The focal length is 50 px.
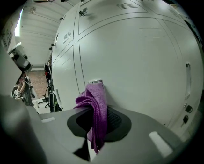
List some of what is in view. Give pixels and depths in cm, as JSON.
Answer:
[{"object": "cloth", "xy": [97, 105], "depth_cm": 8.2}, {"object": "small metal latch", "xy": [94, 82], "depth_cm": 11.6}, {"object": "door", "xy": [134, 57], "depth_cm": 7.9}]

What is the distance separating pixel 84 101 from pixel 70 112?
0.04 metres

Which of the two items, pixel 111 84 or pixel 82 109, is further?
pixel 111 84

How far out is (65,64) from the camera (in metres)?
0.16

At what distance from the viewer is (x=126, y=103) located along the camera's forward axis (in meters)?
0.09

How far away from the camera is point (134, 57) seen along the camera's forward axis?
7.8cm

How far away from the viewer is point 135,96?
0.279 feet

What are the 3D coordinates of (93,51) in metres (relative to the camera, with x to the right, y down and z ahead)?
(-0.022, -0.076, 0.110)

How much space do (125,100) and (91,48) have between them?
0.494 feet

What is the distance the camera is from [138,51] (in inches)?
2.88

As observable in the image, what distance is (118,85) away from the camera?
0.319 ft

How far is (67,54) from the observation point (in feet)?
0.51

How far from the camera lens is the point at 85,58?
12.2cm

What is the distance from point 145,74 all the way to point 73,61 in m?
0.20

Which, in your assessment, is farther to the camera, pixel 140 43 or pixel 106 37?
pixel 106 37

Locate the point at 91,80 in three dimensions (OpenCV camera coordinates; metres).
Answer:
(-0.027, -0.002, 0.121)

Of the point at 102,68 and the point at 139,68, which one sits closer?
the point at 139,68

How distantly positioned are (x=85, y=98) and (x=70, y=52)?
0.573ft
